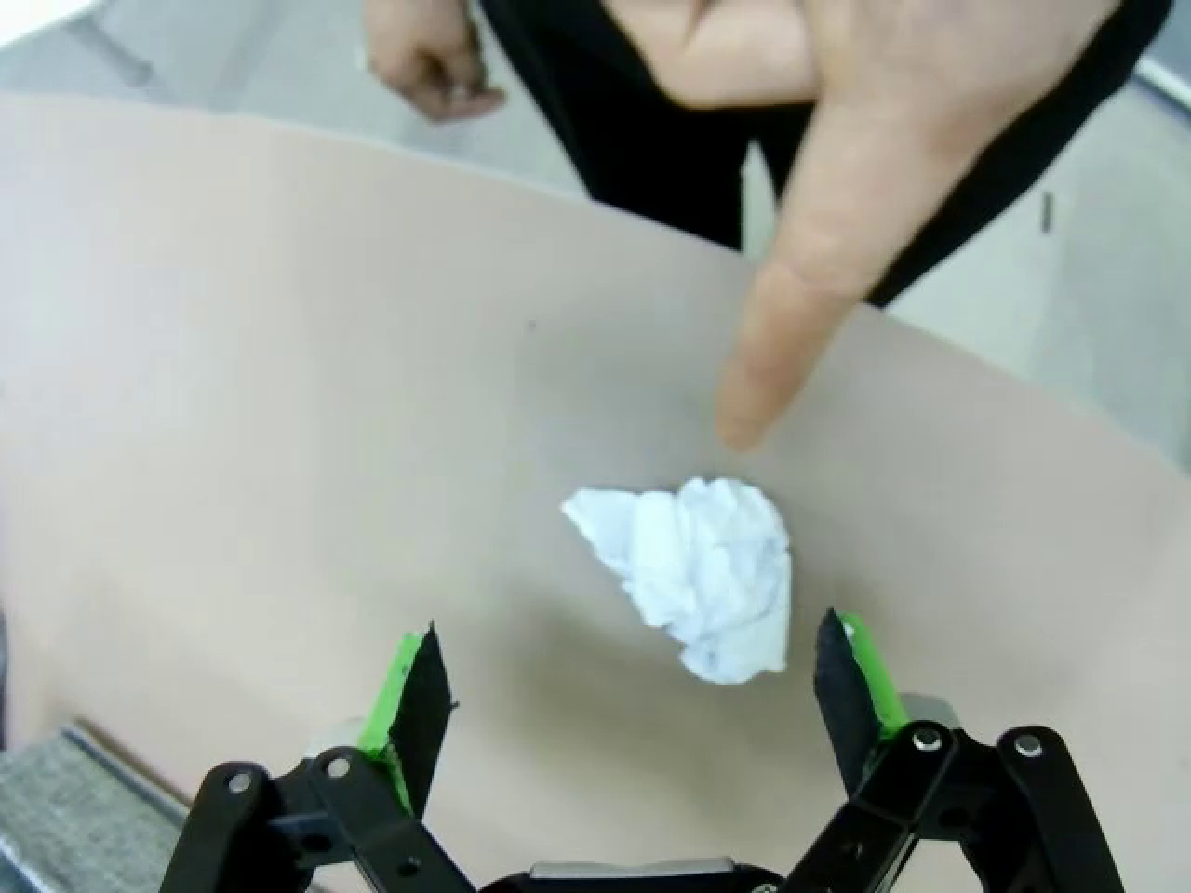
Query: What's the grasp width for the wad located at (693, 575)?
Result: 4.6 centimeters
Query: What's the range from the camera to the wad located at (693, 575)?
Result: 17.2 centimeters
